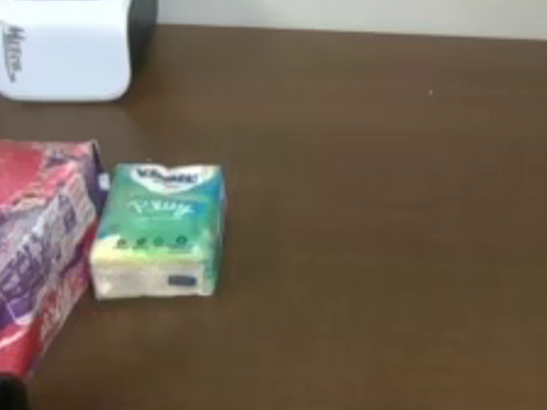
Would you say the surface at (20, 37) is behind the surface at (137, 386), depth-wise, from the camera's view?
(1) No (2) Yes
2

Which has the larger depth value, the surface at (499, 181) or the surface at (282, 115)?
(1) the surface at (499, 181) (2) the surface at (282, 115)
2

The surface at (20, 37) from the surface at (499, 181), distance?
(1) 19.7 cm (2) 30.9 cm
2

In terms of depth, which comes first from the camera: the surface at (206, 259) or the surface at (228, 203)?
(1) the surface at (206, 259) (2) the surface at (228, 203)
1

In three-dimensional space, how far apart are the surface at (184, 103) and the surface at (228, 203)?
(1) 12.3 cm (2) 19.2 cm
1

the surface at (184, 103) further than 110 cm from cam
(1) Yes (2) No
2

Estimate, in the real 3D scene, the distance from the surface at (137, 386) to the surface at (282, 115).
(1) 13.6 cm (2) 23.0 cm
2

